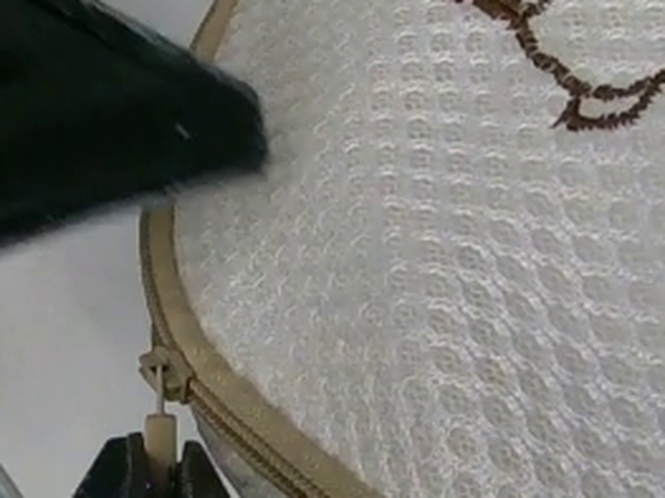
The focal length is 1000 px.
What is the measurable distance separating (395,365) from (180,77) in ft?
0.159

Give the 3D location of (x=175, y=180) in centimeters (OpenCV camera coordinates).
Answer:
(-2.2, -1.0, 13.9)

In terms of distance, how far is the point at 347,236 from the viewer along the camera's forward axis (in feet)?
0.450

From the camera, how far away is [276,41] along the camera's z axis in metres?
0.157

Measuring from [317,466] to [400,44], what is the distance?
0.060 m

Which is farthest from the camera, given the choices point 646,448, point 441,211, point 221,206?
point 221,206

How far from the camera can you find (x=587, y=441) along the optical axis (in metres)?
0.114

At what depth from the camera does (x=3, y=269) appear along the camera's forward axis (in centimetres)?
33.6

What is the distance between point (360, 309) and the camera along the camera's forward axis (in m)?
0.131

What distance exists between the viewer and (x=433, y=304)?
12.6 centimetres

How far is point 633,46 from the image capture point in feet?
0.417

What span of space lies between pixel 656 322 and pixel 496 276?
0.061 ft

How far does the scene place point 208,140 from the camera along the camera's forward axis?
0.457 ft

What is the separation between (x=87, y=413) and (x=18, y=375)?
3.5 centimetres

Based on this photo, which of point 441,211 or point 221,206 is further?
point 221,206

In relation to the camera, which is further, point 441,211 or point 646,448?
point 441,211

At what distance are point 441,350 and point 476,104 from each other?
0.033 m

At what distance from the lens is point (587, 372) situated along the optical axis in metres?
0.115

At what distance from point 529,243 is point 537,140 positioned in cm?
1.4

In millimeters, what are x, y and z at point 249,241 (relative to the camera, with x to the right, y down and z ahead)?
(-12, -1, 147)

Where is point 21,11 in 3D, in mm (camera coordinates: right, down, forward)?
(-40, -31, 127)

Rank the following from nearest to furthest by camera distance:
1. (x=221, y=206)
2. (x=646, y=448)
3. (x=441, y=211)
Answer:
(x=646, y=448)
(x=441, y=211)
(x=221, y=206)

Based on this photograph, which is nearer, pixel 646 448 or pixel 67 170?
pixel 646 448
